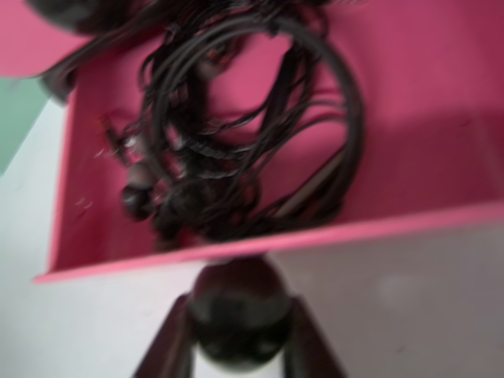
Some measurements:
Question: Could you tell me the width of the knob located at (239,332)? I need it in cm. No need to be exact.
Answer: 3

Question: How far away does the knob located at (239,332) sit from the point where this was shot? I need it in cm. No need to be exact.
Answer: 8

